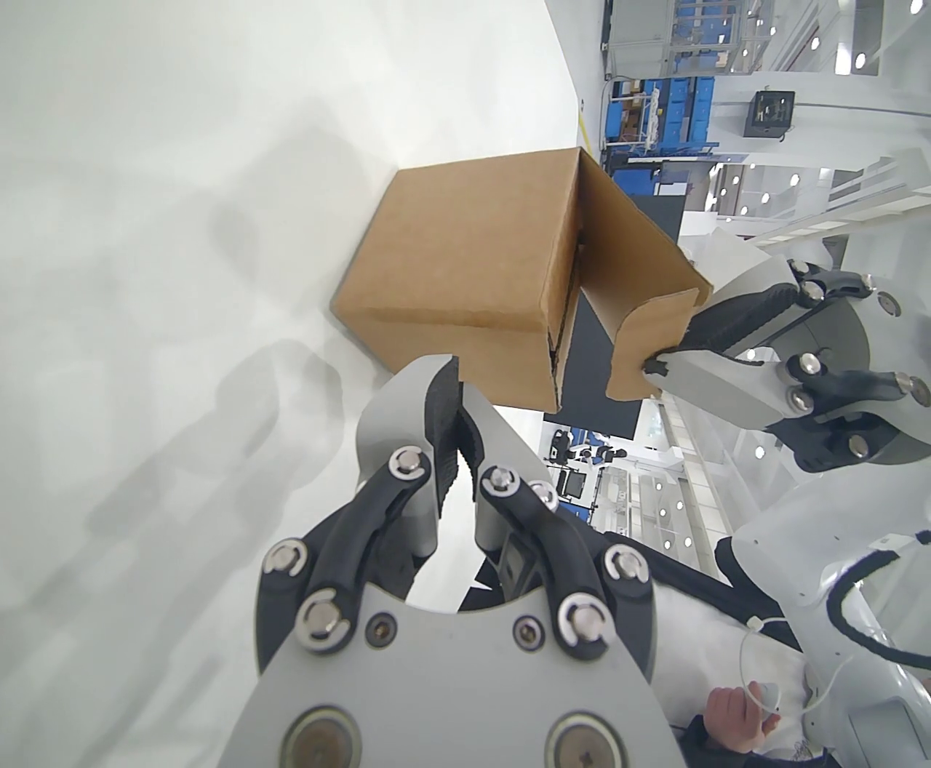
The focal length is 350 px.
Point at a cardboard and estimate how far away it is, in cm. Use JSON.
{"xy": [473, 260], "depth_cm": 12.9}
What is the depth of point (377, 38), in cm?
13.5
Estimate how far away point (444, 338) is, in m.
0.136
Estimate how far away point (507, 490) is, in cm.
8.3
